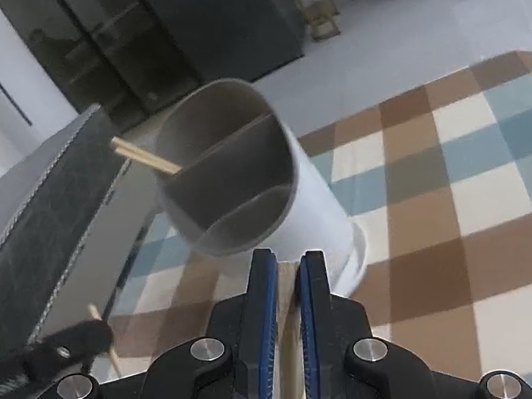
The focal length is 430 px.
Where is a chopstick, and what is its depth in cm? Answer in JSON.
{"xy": [127, 149], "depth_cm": 32.0}
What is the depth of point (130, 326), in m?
0.451
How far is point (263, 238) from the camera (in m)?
0.278
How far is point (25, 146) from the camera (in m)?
2.478
